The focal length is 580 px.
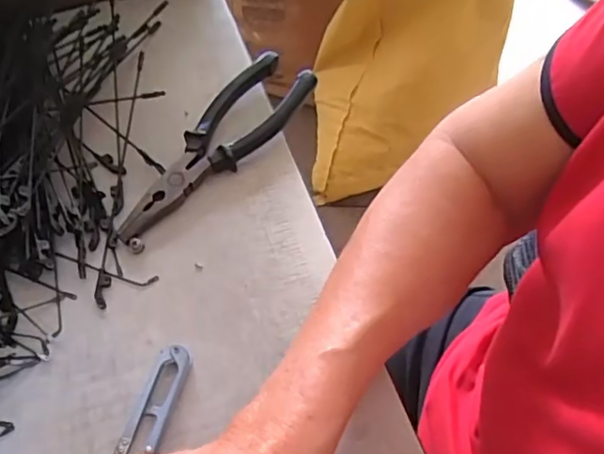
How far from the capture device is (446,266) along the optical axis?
31.4 cm

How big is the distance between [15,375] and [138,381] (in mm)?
76

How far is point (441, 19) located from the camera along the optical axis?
1.066m

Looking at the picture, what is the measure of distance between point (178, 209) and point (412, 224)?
16.5 centimetres

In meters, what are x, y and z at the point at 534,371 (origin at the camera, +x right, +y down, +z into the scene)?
(0.118, 0.075, 0.308)

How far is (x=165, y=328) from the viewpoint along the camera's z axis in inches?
13.70

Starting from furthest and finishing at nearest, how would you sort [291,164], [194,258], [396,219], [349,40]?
[349,40] → [291,164] → [194,258] → [396,219]

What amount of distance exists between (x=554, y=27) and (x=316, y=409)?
1897 millimetres

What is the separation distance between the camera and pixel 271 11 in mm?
1254

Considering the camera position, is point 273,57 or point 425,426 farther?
point 273,57

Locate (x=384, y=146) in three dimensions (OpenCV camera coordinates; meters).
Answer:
(0.159, -0.156, 1.214)

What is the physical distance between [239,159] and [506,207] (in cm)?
18.1

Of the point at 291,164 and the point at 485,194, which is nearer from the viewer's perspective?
the point at 485,194

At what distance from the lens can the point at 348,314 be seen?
0.278 m

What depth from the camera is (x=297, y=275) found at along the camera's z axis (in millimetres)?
371

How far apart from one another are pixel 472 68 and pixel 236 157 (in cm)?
85.0

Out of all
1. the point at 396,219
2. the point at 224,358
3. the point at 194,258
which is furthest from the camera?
the point at 194,258

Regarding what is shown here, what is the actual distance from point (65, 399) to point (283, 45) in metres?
1.148

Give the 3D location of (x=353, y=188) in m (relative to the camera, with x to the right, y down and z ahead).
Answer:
(0.106, -0.078, 1.291)

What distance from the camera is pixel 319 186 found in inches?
50.89

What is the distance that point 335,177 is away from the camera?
1267 millimetres

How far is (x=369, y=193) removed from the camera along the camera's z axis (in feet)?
4.306

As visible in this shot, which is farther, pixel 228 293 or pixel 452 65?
pixel 452 65
